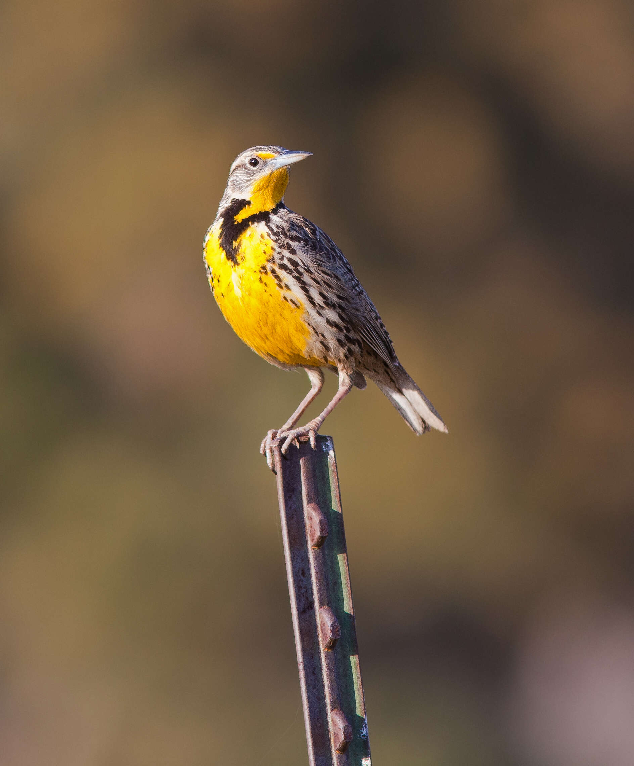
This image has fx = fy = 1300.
Quick one: is the perched bird under 0.17 m wide?
A. No
B. Yes
B

Estimate the camera's range to the perched bird.
A. 1.280 m
B. 0.708 m
B

